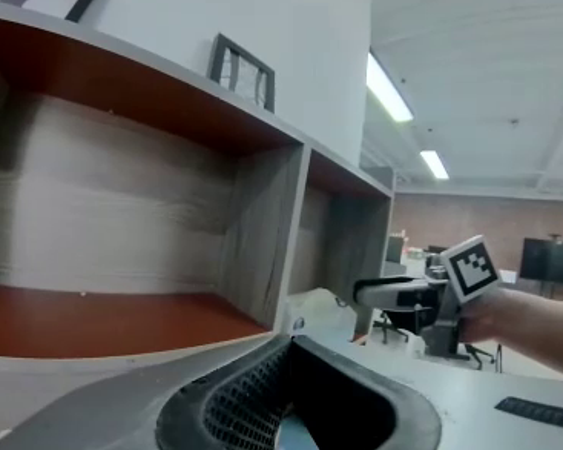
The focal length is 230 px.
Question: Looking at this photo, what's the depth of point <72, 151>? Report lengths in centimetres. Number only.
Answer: 19.3

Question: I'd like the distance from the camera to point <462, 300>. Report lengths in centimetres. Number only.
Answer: 23.0

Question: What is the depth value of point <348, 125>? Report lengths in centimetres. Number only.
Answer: 52.9

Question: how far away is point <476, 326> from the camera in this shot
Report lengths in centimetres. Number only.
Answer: 23.6

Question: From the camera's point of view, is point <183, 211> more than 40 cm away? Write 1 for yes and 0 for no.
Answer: 0

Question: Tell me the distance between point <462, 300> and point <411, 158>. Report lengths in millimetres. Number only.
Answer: 4455

